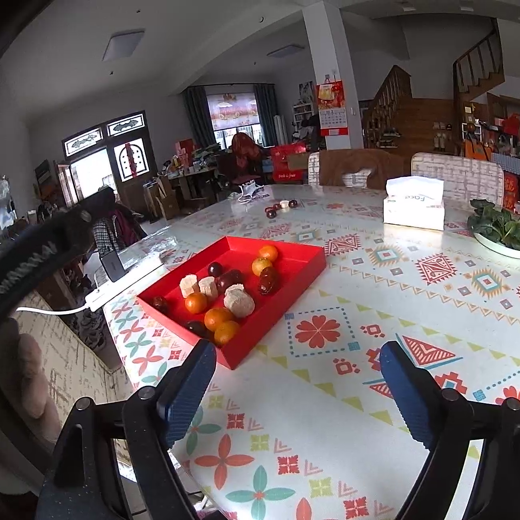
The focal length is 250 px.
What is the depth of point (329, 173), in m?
1.093
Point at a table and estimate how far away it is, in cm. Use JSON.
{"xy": [381, 420], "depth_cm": 18.1}
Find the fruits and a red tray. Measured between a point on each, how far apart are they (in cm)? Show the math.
Fruits: pixel (229, 296), depth ≈ 32.0 cm
Red tray: pixel (301, 276), depth ≈ 34.7 cm
Gap in the image plane ≈ 10.0 cm
Depth gap = 34.7 - 32.0 = 2.7 cm
Straight-line distance = √(gap in the image plane² + depth gap²) = √(10.0² + 2.7²) = 10.4 cm
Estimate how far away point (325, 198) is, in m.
0.777
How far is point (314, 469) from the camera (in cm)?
15.3
